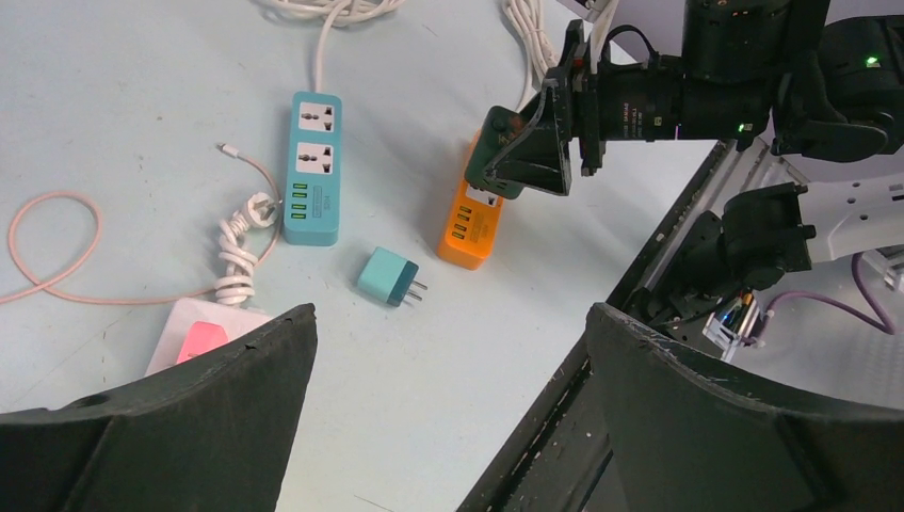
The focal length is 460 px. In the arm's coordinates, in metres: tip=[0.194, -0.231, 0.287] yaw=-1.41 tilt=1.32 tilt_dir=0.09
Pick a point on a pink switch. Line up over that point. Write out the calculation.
Pink switch: at (205, 336)
Where the gripper would land: (363, 411)
Error right in the image ≈ -0.116 m
Error up in the image ≈ 0.035 m
Image right, in the arm's axes = (cos(yaw), sin(yaw)) = (cos(-1.41), sin(-1.41)) = (0.160, -0.987)
Image up, in the arm's axes = (-sin(yaw), cos(yaw)) = (0.987, 0.160)
Move = error right * image right + error up * image up = -0.116 * (0.160, -0.987) + 0.035 * (0.987, 0.160) = (0.016, 0.120) m
Target = tip + move = (0.194, -0.231) + (0.016, 0.120) = (0.210, -0.111) m
Distance to move = sqrt(0.016^2 + 0.120^2) = 0.121 m
Lined up before the move (within 0.02 m)? 0.121 >= 0.02, so no
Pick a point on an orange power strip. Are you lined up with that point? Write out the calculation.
Orange power strip: at (469, 235)
Where the gripper would land: (363, 411)
Error right in the image ≈ 0.087 m
Error up in the image ≈ 0.167 m
Image right, in the arm's axes = (cos(yaw), sin(yaw)) = (cos(-1.41), sin(-1.41)) = (0.160, -0.987)
Image up, in the arm's axes = (-sin(yaw), cos(yaw)) = (0.987, 0.160)
Move = error right * image right + error up * image up = 0.087 * (0.160, -0.987) + 0.167 * (0.987, 0.160) = (0.179, -0.059) m
Target = tip + move = (0.194, -0.231) + (0.179, -0.059) = (0.373, -0.290) m
Distance to move = sqrt(0.179^2 + (-0.059)^2) = 0.188 m
Lined up (within 0.02 m)? 0.188 >= 0.02, so no
